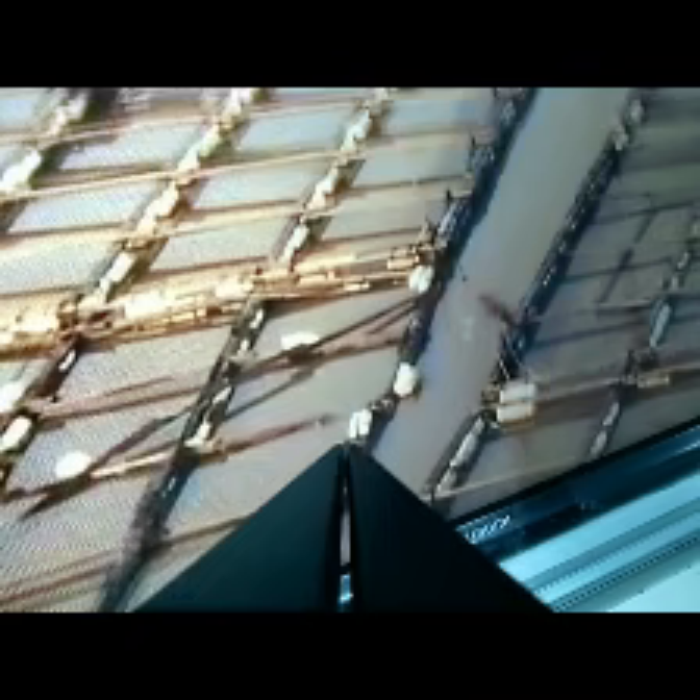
[INFO] depth of pixel (x=139, y=370): 27.9 centimetres
[INFO] distance pixel (x=664, y=120) to pixel (x=151, y=520): 29.7 centimetres
[INFO] direct distance pixel (x=76, y=535)–pixel (x=23, y=482): 2.8 centimetres
[INFO] depth at pixel (x=485, y=145): 32.4 centimetres
